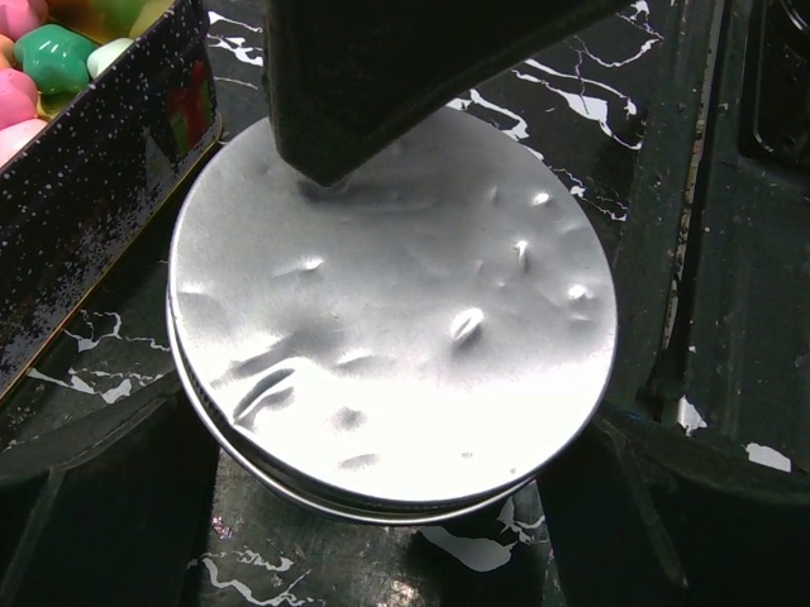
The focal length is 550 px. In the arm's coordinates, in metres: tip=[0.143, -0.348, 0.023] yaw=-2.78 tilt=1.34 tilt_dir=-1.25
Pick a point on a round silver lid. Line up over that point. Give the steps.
Round silver lid: pixel (392, 300)
Going straight down, the gripper lands at: (372, 373)
Error right in the image ≈ -0.006 m, after correcting for the viewing angle (in raw pixels, the point is right of the landing spot)
Error up in the image ≈ -0.007 m, after correcting for the viewing angle (in raw pixels, the point is above the landing spot)
Image right, in the arm's axes = (cos(yaw), sin(yaw)) = (cos(-2.78), sin(-2.78)) = (-0.935, -0.354)
Image up, in the arm's axes = (-sin(yaw), cos(yaw)) = (0.354, -0.935)
Move = error right * image right + error up * image up = -0.006 * (-0.935, -0.354) + (-0.007) * (0.354, -0.935) = (0.003, 0.009) m
Target = tip + move = (0.143, -0.348) + (0.003, 0.009) = (0.146, -0.339) m
Distance to move = sqrt(0.003^2 + 0.009^2) = 0.009 m
Lined up before moving (within 0.02 m)? 0.009 < 0.02, so yes
